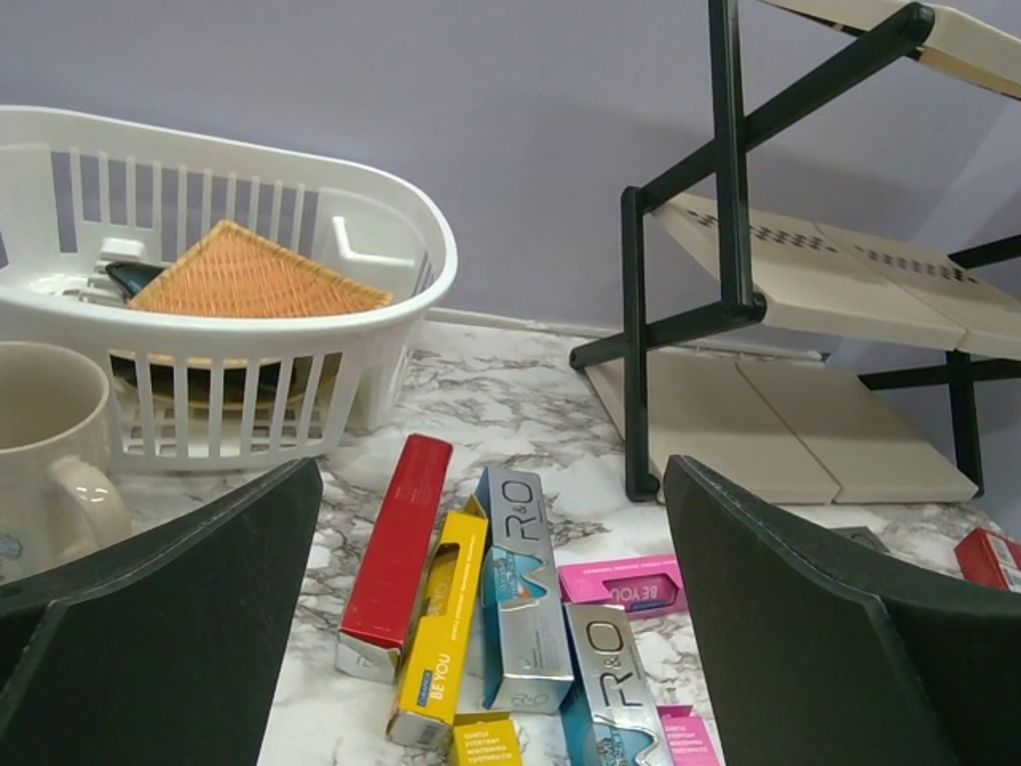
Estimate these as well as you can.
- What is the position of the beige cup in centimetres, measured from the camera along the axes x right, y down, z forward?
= (-23.9, 6.3, 32.6)
